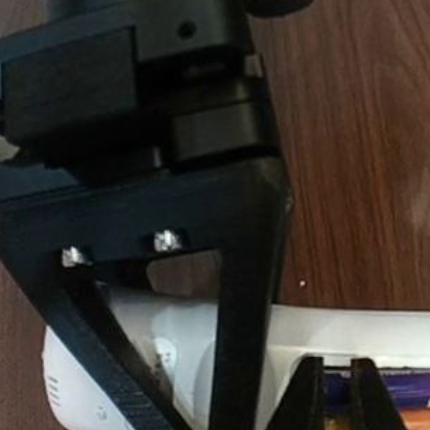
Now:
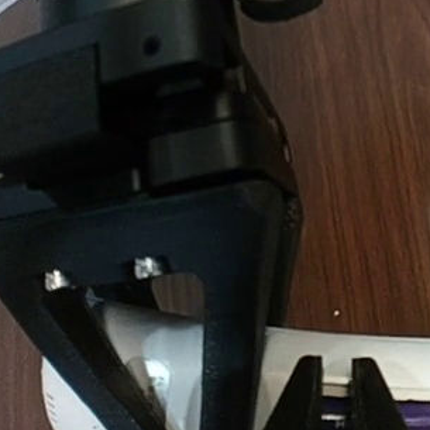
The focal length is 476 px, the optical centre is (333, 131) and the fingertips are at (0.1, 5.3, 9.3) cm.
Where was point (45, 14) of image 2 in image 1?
[55, 1]
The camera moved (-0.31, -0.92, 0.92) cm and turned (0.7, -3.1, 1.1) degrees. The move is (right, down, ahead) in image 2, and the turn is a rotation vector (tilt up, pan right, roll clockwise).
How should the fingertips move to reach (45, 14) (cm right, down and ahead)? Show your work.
Match in image 1: (55, 1)
Lens distortion: too large to triangulate
Estimated depth ≈ 10.0 cm
Right of the camera ≈ -7.1 cm
Down from the camera ≈ -2.9 cm
Offset = (right, down, depth) - fingertips = (-7.1, -2.9, 10.0) - (0.1, 5.3, 9.3) = (-7.2, -8.2, 0.7) cm
Between the fingers? no
